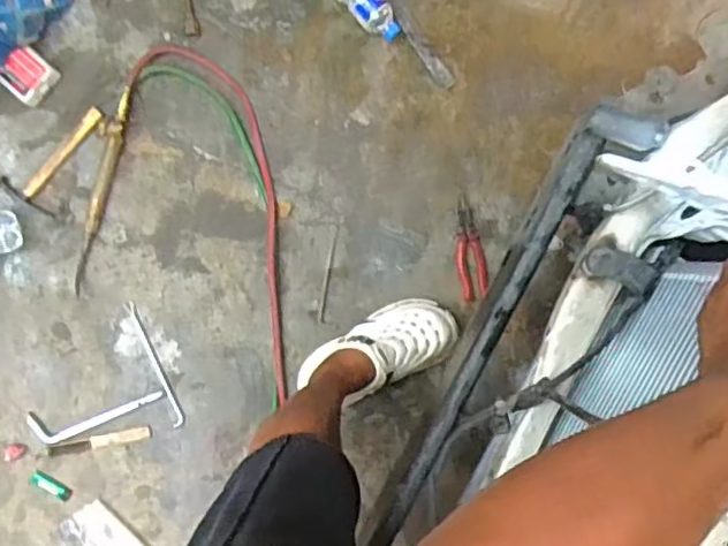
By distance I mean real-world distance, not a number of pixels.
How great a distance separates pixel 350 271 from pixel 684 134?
63.8 cm

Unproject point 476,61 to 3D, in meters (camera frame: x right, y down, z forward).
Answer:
(0.208, -0.394, 1.218)

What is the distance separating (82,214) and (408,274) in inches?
25.18

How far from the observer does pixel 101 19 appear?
1230 mm

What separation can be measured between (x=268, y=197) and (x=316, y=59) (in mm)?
278

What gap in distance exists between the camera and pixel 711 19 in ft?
3.910

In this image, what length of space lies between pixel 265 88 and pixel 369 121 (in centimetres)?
20.8

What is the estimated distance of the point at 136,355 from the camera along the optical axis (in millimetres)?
1209

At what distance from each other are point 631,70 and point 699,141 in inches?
22.08

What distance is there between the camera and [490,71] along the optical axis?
4.006ft

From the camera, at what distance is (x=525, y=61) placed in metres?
1.221

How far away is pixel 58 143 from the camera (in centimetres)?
123.0

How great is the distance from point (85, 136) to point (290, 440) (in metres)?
0.786

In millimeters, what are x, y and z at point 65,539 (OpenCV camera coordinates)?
(-564, 504, 1191)

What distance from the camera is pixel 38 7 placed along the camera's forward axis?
46.08 inches

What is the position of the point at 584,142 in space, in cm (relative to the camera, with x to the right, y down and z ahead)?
(26.8, -15.9, 80.4)

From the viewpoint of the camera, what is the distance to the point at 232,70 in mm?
1218

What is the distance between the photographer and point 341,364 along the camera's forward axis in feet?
3.486
